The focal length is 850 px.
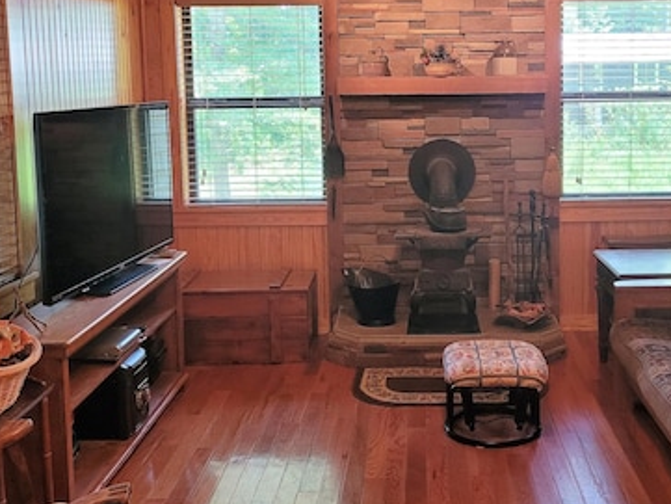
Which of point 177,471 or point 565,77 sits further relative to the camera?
point 565,77

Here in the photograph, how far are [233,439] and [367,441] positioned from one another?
602 millimetres

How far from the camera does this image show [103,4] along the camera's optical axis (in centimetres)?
451

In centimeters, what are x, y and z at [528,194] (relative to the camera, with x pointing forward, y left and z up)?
(508, -118, 35)

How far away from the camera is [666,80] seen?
195 inches

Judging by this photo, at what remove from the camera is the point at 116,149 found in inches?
154

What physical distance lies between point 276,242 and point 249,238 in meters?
0.16

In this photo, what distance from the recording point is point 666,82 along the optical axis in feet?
16.3

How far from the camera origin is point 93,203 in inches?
145

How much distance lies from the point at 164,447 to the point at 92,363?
520mm

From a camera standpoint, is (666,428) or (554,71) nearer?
(666,428)

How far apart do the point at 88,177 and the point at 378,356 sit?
187 cm

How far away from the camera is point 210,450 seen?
381 cm

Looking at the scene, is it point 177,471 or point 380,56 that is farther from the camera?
point 380,56

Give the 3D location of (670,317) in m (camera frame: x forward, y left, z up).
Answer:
(4.05, -1.64, -0.32)

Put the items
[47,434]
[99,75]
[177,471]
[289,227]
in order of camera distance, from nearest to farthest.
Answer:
[47,434] < [177,471] < [99,75] < [289,227]

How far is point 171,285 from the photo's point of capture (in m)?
4.67

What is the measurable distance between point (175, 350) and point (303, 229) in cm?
108

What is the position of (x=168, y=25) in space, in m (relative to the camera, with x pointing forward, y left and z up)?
(5.08, 0.99, 1.36)

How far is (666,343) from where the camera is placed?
366 cm

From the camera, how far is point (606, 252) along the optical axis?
469 cm

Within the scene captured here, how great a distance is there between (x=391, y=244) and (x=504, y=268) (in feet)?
2.34

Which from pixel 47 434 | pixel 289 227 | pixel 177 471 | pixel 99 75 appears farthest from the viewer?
pixel 289 227
